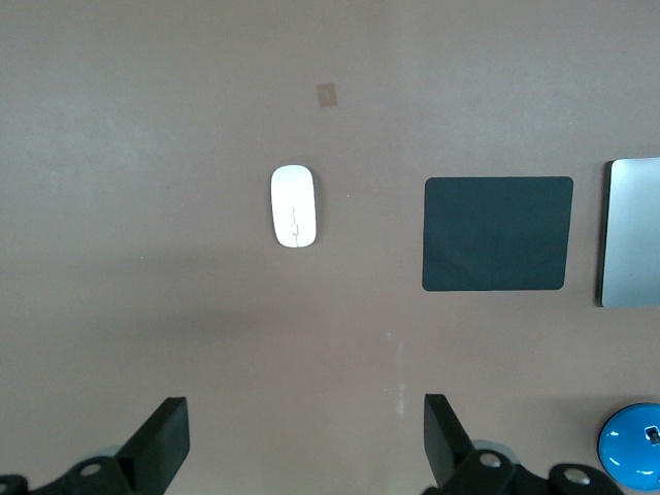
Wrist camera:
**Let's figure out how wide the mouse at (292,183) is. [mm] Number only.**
58

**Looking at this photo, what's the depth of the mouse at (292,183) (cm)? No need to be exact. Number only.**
54

